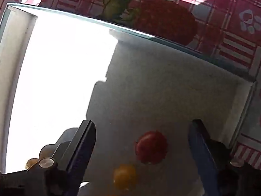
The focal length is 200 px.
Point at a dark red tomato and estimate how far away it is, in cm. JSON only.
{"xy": [151, 147], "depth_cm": 12.4}
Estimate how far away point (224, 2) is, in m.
0.132
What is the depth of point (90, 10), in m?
0.162
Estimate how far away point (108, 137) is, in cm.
14.8
